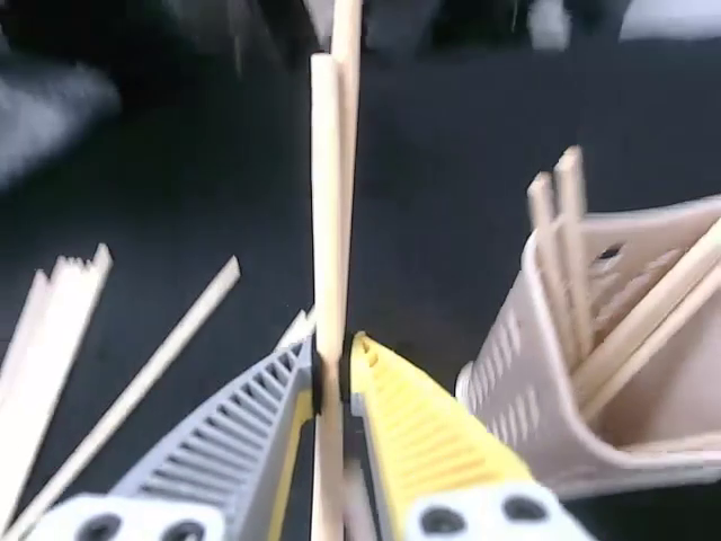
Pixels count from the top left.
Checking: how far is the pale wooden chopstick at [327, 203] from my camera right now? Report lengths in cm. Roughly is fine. 12cm
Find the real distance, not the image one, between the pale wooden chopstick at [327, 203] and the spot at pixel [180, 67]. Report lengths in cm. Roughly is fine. 30cm
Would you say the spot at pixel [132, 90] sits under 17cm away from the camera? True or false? false
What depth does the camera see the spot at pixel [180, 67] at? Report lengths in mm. 360mm
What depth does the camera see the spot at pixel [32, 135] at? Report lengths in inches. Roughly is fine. 14in
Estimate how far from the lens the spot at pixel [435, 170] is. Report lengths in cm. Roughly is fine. 34cm
